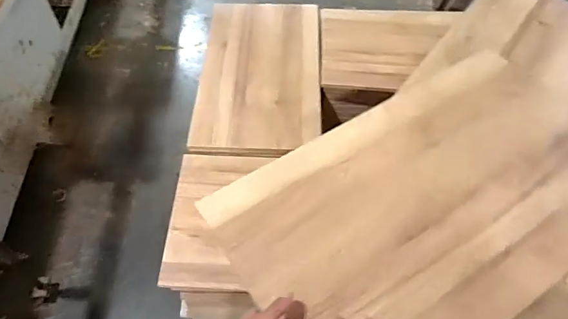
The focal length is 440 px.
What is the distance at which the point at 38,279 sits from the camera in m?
1.53

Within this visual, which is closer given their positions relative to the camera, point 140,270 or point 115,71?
point 140,270

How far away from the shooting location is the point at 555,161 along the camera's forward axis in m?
0.78

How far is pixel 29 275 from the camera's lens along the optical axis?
5.019ft

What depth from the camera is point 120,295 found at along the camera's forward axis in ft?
5.17

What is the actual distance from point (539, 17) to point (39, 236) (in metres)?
1.74

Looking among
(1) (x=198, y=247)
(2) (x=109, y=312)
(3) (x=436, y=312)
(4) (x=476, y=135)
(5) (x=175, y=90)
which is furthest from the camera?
(5) (x=175, y=90)

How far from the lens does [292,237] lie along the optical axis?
2.223ft

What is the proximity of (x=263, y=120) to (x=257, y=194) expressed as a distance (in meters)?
0.65

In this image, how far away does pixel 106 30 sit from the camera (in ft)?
7.81

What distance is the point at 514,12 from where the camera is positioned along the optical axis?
1032 mm

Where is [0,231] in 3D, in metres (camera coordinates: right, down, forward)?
(-1.049, 0.265, 1.557)

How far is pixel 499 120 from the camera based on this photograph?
84.3 centimetres

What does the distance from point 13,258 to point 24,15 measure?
931 mm

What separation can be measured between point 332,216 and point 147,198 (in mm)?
1315

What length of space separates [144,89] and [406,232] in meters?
1.84

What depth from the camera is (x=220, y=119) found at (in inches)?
52.26

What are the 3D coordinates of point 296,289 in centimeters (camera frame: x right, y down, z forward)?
(1.7, 18.6, 63.3)

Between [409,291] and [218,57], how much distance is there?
1.08m

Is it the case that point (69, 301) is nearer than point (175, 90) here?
Yes

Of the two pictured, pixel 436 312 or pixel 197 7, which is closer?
pixel 436 312

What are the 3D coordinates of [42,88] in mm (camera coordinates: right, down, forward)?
(-1071, -314, 1873)

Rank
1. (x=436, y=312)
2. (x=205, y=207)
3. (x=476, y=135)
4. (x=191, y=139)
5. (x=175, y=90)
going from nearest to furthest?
(x=436, y=312)
(x=205, y=207)
(x=476, y=135)
(x=191, y=139)
(x=175, y=90)
